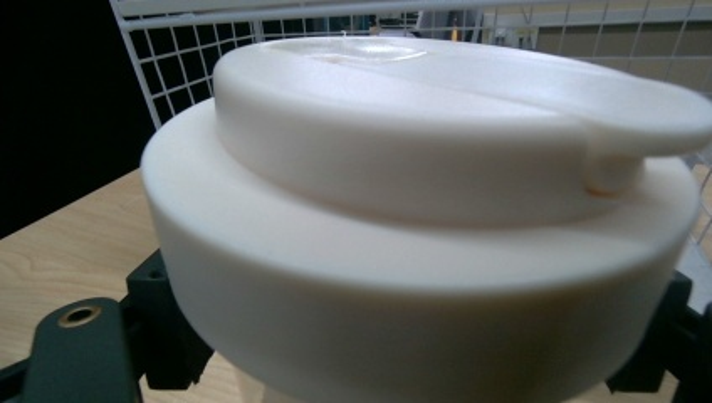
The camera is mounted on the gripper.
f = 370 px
[request] Is the point at (64, 299) nearer to the camera than the point at (232, 387), or the other way round?
[reply] the point at (232, 387)
[request] How far into the scene is the point at (106, 348), counting from the camera? Roughly is fine.
[reply] ~0.06 metres
[request] Which is closest to the camera between the point at (22, 353) and the point at (52, 296)?
[reply] the point at (22, 353)
[request] Measure how far the point at (64, 299) and the point at (106, 348) are from each other. Roughly is fine.
[reply] ~0.30 metres
[request] Q: distance between the point at (150, 242) and the point at (22, 353)? Roughly is fine.
[reply] ~0.12 metres
